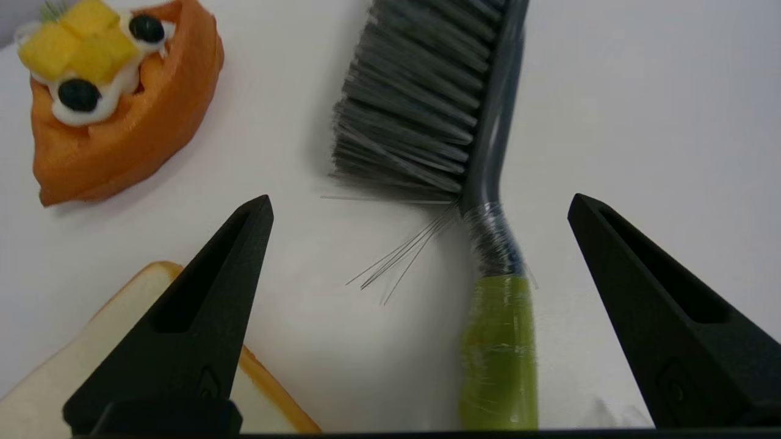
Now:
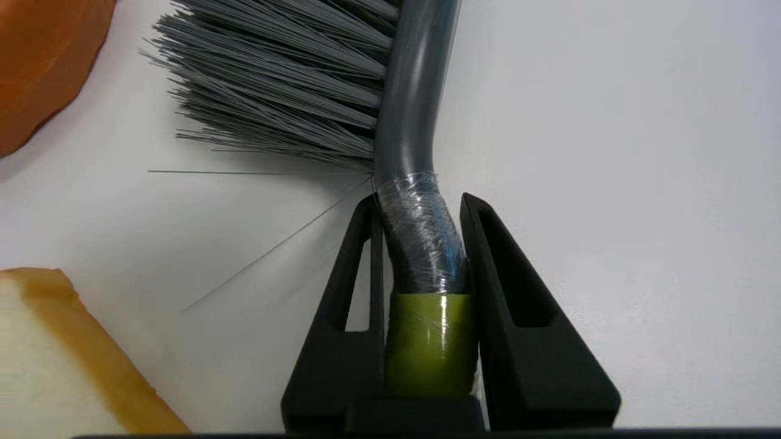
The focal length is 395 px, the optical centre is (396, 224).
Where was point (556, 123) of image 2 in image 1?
[549, 164]
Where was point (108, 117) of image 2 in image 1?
[214, 155]
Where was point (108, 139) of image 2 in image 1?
[214, 171]
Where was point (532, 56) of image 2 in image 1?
[531, 115]
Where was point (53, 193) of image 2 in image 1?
[173, 210]
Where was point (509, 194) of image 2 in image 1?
[515, 216]
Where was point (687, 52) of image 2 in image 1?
[644, 114]
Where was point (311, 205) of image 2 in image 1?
[368, 221]
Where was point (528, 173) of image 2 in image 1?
[528, 201]
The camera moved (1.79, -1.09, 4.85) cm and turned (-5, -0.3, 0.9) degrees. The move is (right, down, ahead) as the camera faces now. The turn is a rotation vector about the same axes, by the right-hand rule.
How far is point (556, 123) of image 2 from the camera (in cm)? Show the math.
Same point in image 1: (549, 164)
Lens distortion: small
Without the rotation = (549, 164) rotated by (5, 0.3, -0.9) degrees = (553, 126)
Disparity in x = 553 - 556 = -3 px, too small to triangulate
Estimated depth ≈ 14.7 cm
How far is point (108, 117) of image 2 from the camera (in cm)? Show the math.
Same point in image 1: (214, 155)
Lens distortion: small
Without the rotation = (214, 155) rotated by (5, 0.3, -0.9) degrees = (212, 122)
Disparity in x = 212 - 108 = 104 px
Pixels from centre = 212 - 396 = -184 px
Depth = (focal length * move right - pixels from centre * move ahead) / disparity = (395 * 1.79 - (-184) * 4.85) / 104 = (707.05 - (-892.4)) / 104 = 1599.45 / 104 = 15.4 cm
